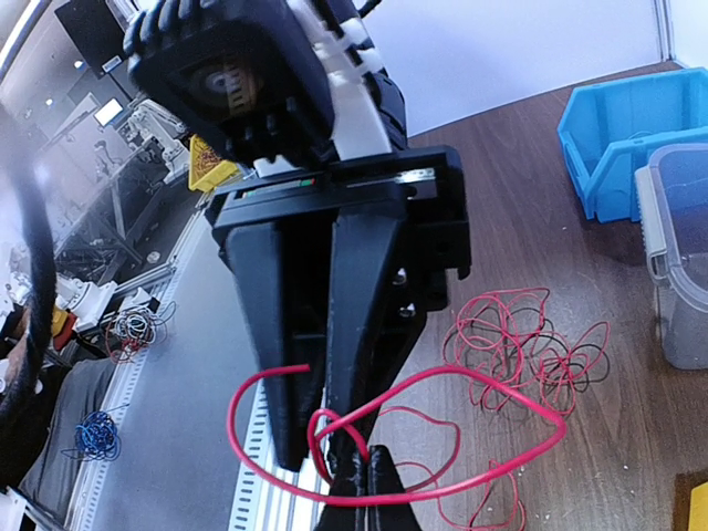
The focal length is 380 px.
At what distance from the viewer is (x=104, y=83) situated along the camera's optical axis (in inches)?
119.93

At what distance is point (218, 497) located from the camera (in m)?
0.372

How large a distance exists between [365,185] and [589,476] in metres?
0.293

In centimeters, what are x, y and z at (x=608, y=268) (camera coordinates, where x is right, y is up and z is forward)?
(26.9, -0.6, 34.3)

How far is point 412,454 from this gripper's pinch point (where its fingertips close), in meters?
0.266

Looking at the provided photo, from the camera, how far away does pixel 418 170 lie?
129 millimetres

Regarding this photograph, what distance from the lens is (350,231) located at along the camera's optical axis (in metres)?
0.112

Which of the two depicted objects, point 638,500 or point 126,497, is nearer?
point 638,500

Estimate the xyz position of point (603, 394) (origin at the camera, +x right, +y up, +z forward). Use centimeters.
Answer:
(21.5, -11.6, 27.0)

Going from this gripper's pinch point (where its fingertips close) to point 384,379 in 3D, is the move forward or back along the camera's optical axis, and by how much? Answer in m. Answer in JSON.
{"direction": "forward", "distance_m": 0.034}

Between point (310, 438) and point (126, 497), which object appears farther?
point (126, 497)

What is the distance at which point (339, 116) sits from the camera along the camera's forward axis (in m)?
0.119

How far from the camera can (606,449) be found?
238 mm

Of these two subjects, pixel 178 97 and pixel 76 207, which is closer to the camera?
pixel 178 97

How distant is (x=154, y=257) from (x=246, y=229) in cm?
356.4

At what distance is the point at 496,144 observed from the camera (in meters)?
0.581

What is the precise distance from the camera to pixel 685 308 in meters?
0.188

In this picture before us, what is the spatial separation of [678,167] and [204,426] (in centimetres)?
63.1

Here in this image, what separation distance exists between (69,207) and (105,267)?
2.235 feet

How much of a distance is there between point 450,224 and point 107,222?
389.5 centimetres

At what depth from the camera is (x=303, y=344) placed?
114mm

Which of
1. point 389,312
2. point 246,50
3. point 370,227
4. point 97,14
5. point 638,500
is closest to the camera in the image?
point 246,50

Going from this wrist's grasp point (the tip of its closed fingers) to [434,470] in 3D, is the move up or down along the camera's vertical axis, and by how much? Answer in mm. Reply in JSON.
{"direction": "down", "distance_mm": 134}

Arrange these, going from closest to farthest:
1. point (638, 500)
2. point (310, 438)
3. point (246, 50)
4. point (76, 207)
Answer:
point (246, 50) < point (310, 438) < point (638, 500) < point (76, 207)

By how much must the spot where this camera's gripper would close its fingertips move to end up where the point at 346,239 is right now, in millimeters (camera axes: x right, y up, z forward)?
(-5, 61, 20)

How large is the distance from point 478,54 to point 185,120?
2.341 feet

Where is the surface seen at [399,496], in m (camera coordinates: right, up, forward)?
(0.008, -0.047, 0.066)
